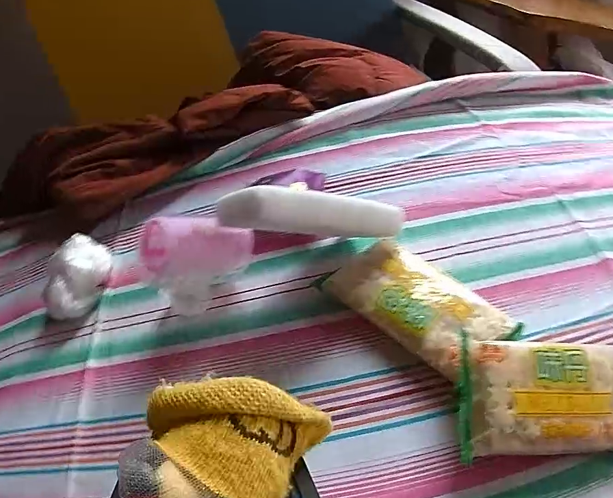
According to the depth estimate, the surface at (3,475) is 18.2 centimetres from the camera.
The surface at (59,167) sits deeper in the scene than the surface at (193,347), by 10.9 centimetres.
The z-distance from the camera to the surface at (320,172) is 34.9 centimetres.
